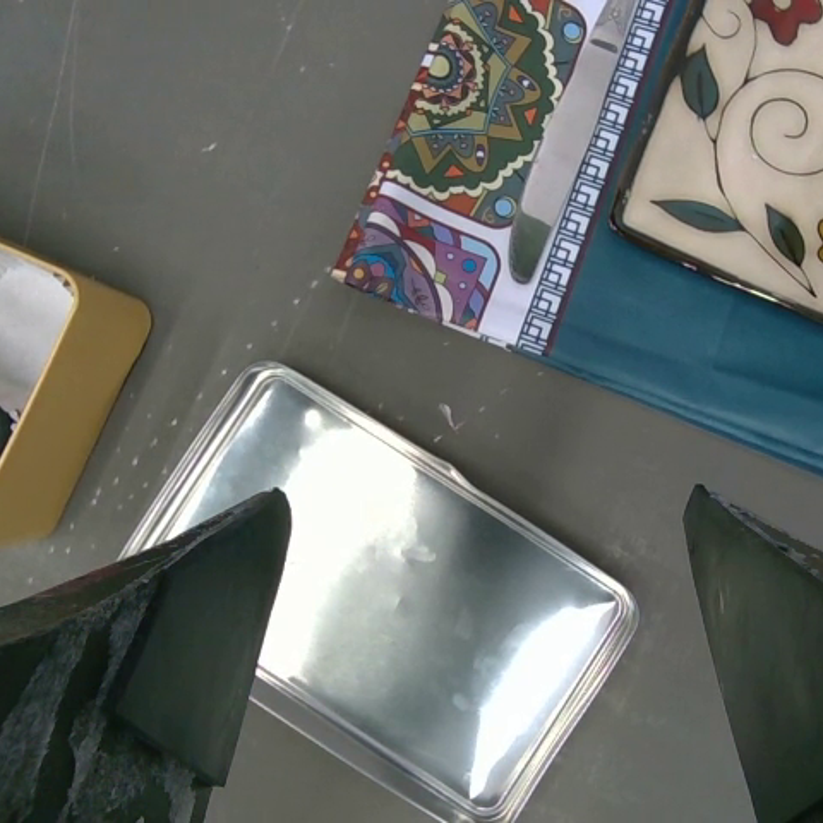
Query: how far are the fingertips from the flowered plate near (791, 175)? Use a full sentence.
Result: The straight-line distance between the gripper tips and the flowered plate is 22.2 centimeters.
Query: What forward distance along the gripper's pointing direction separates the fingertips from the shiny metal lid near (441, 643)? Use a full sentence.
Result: In the gripper's forward direction, the gap from the tips to the shiny metal lid measures 2.8 centimeters.
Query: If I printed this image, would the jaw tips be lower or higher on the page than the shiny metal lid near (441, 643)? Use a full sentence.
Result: In the image, the jaw tips appear higher than the shiny metal lid near (441, 643).
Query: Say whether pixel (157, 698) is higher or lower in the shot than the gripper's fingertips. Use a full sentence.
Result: Pixel (157, 698) is lower in the shot.
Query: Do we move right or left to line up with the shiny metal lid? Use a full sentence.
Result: To reach the shiny metal lid, the hand has to go left.
